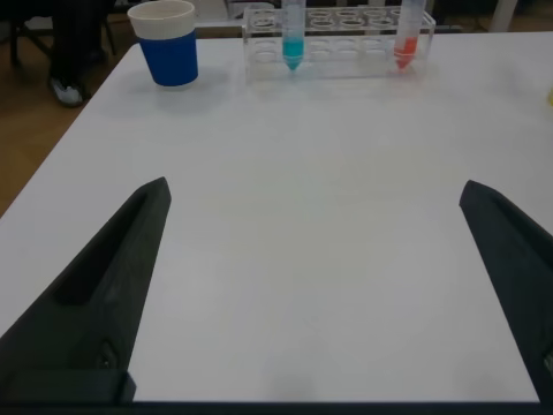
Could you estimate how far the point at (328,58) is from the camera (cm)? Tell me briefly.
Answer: 50.4 cm.
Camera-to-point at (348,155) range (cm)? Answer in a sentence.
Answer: I'd say 37.4 cm.
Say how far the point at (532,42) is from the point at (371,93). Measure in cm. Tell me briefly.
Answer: 33.5 cm or so.
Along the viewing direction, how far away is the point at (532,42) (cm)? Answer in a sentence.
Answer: That's 57.9 cm.
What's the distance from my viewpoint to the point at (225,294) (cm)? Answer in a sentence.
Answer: The camera is 26.1 cm from the point at (225,294).
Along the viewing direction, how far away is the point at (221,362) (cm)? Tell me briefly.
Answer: About 22.7 cm from the camera.
